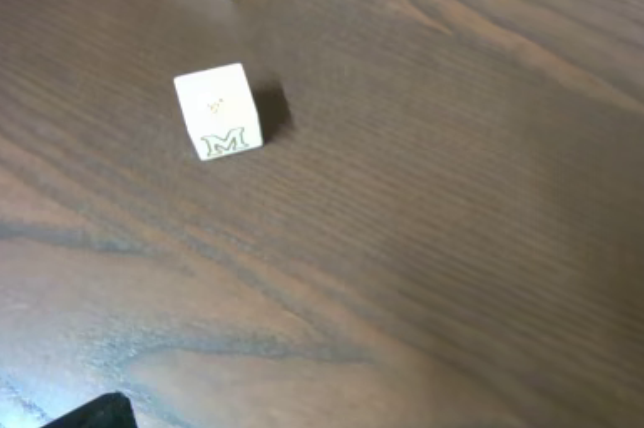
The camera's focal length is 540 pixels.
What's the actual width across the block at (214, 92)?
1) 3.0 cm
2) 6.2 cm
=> 1)
